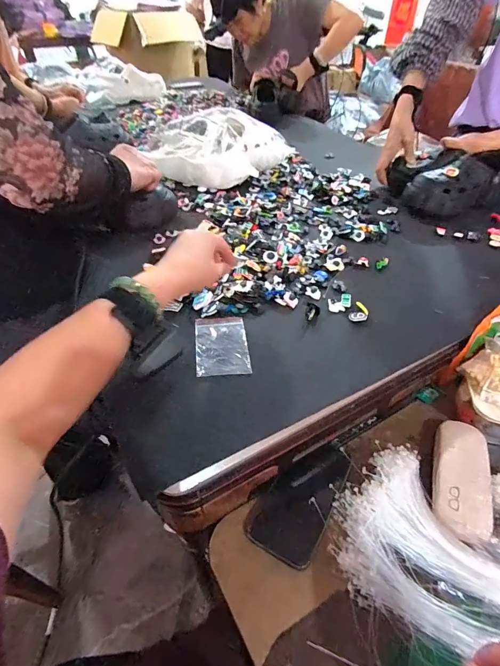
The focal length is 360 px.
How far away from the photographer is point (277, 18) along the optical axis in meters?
1.348

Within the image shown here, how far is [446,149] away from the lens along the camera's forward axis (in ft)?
2.678

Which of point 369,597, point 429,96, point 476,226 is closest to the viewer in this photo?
point 369,597

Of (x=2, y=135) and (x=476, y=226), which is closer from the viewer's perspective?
(x=2, y=135)

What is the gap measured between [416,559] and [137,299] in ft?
1.355

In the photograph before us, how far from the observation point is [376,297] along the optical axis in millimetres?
566

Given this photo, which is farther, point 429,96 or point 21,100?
point 429,96

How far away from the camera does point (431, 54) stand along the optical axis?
2.582 feet

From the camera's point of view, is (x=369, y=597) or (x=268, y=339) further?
(x=268, y=339)

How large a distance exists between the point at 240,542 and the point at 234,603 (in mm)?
59

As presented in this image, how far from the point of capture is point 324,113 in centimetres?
164.3

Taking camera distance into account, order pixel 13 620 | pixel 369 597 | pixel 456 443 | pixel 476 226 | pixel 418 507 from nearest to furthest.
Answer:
1. pixel 369 597
2. pixel 418 507
3. pixel 456 443
4. pixel 476 226
5. pixel 13 620

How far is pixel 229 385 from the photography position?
0.456m

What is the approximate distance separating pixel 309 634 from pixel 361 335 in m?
0.354

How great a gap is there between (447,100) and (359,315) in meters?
1.273

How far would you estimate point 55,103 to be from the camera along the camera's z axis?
3.167ft

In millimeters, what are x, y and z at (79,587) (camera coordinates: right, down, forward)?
(-450, 671, 942)

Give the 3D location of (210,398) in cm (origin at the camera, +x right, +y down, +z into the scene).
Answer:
(-4.9, 8.2, 44.9)

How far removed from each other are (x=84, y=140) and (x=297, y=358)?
0.829 metres

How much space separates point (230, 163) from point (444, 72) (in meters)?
1.053

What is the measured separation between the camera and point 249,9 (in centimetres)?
131.1

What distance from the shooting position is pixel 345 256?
2.167 ft

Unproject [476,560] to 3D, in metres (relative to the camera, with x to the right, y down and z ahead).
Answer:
(0.246, 0.247, 0.388)
